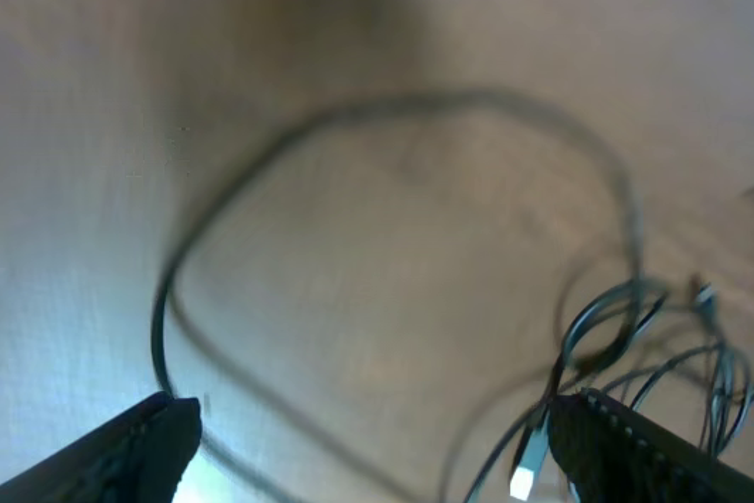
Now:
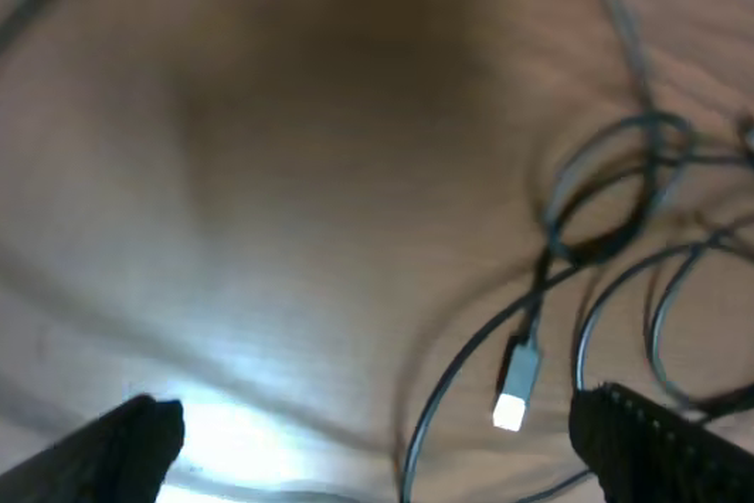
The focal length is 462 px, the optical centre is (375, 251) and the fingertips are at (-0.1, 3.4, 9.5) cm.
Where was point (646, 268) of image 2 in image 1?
[620, 385]
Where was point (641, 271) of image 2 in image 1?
[616, 387]
